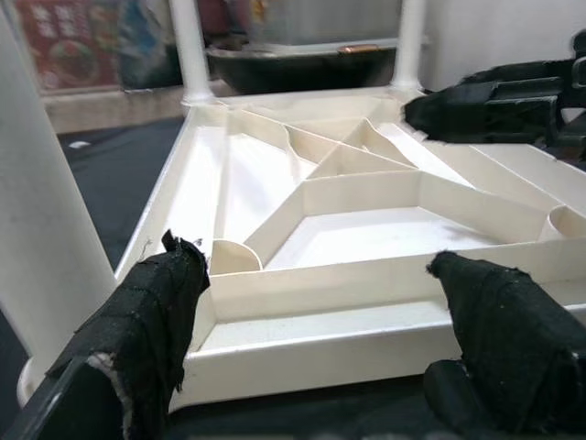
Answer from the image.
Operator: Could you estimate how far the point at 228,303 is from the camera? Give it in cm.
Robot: Looks like 17.8 centimeters.
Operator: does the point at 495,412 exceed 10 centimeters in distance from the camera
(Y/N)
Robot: N
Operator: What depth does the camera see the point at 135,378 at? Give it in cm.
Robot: Somewhere near 6.2 centimeters.
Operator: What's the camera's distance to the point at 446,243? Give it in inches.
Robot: Estimated at 9.3 inches.
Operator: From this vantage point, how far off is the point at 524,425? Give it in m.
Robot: I'd say 0.069 meters.
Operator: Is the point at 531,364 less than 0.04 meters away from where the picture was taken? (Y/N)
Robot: N
